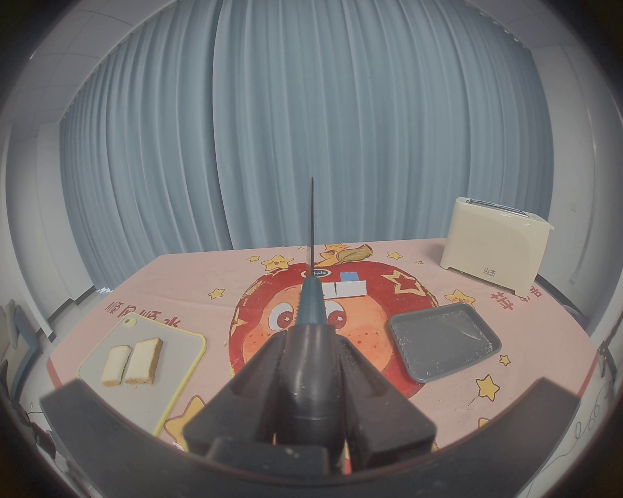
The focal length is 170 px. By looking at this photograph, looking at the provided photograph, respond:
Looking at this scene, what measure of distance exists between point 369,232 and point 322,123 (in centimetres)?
68.9

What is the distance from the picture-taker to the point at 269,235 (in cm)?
104.3

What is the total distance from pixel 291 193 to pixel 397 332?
880mm

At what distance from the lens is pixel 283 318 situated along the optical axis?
0.850 ft

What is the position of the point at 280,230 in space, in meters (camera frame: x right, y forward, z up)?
(-0.199, 1.064, 0.123)

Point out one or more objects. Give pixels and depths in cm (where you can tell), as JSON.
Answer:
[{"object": "cream toaster", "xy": [497, 244]}, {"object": "grey rectangular plate", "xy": [445, 341], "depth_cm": 17.7}]

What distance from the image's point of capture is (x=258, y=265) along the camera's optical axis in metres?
0.42

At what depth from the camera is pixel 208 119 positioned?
0.74 meters

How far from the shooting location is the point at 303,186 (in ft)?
3.00

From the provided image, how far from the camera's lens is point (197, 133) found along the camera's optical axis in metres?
0.75

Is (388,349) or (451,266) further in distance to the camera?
(451,266)

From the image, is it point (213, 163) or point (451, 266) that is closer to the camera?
point (451, 266)

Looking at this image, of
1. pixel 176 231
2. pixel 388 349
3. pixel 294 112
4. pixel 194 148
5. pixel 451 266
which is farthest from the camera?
pixel 176 231

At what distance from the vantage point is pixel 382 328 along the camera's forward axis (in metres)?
0.22

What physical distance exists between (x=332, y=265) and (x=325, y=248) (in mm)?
101

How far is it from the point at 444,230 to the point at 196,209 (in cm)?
166.8

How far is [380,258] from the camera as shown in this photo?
0.41 metres

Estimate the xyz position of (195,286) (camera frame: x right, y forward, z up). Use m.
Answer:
(-0.275, 0.349, -0.089)
